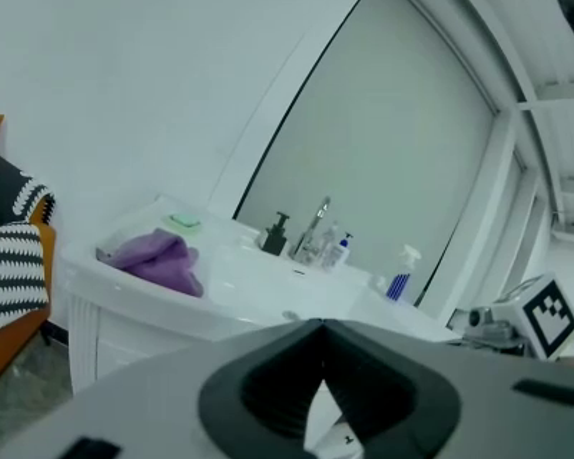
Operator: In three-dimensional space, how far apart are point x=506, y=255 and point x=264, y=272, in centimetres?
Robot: 263.7cm
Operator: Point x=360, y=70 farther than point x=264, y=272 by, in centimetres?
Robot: 23.4cm
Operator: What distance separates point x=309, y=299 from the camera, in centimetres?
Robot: 72.5cm
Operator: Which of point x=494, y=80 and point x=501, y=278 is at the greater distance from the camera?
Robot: point x=501, y=278
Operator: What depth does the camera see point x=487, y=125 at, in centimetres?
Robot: 130.1cm
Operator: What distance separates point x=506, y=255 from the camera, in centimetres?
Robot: 165.1cm
